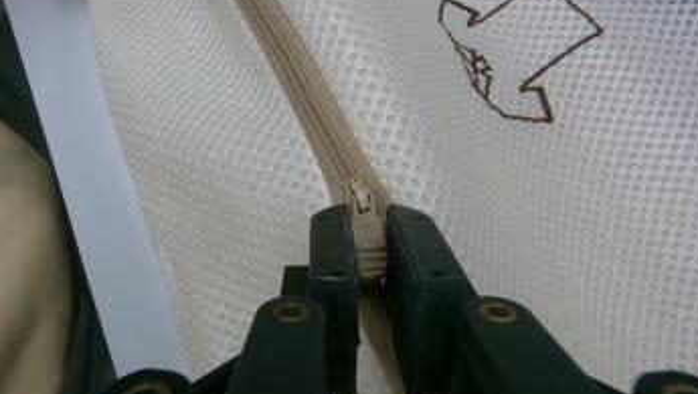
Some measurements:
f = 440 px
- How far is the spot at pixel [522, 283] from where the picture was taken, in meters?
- about 0.133 meters
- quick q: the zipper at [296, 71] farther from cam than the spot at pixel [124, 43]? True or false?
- false
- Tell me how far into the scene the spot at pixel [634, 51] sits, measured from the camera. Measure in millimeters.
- about 173 millimeters
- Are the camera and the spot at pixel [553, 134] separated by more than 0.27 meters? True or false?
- false
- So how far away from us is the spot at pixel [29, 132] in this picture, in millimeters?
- about 263 millimeters
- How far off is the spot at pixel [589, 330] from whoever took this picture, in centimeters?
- about 13.5 centimeters
